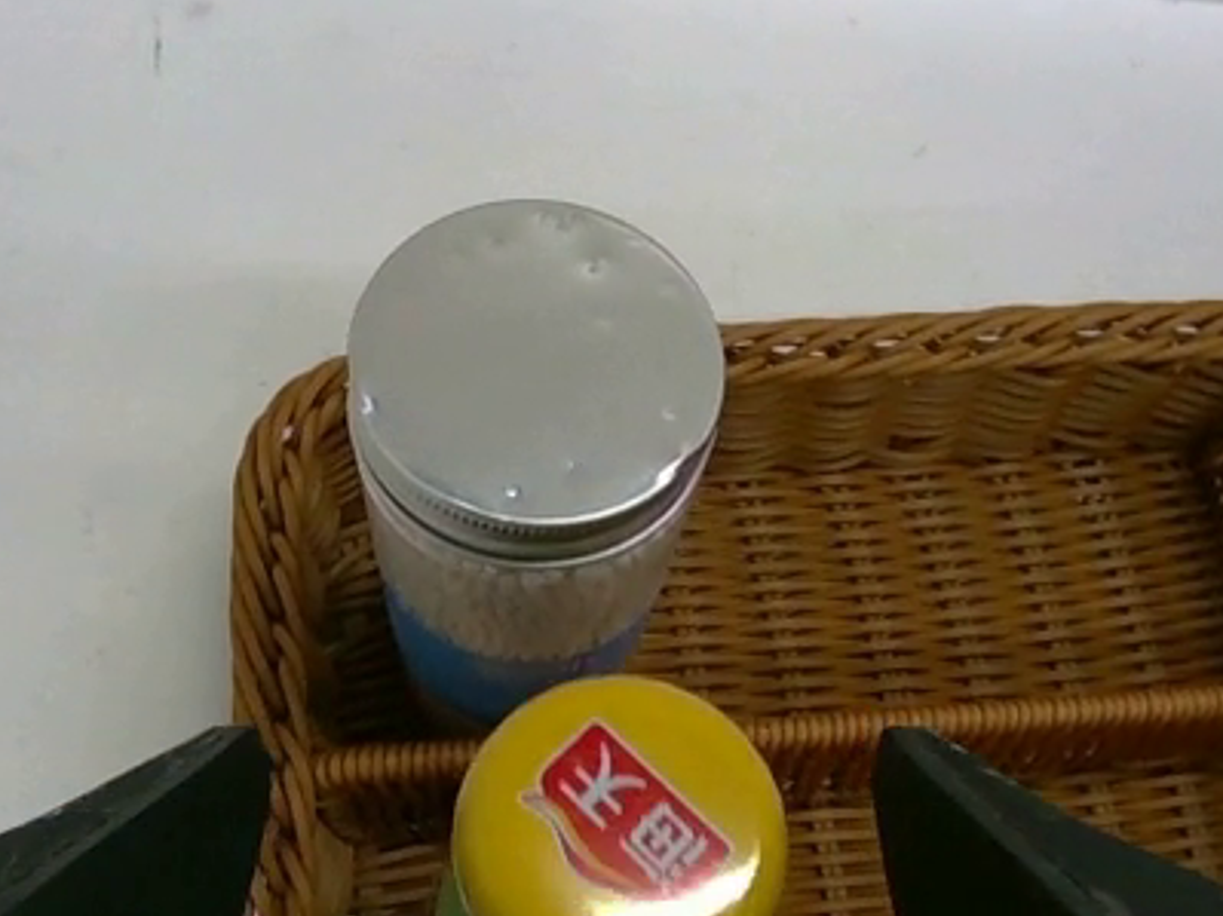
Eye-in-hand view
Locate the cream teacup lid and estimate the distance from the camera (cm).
cream teacup lid not visible
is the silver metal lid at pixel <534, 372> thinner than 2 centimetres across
no
